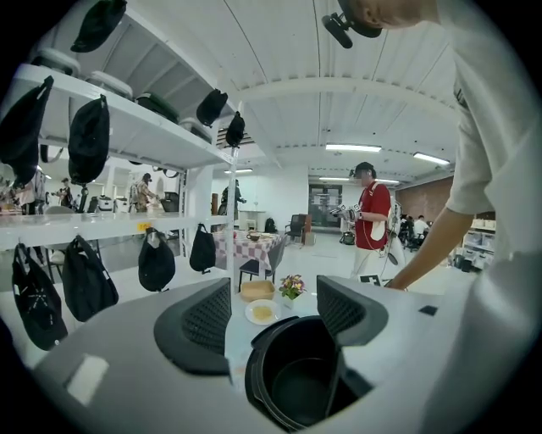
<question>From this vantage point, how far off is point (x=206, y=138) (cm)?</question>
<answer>81 centimeters.</answer>
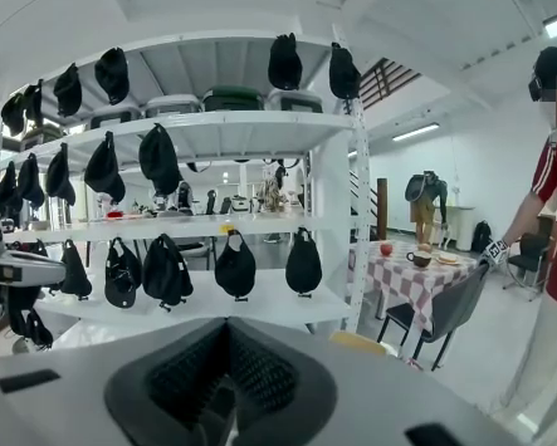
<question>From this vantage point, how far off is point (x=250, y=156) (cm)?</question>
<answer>125 centimeters.</answer>
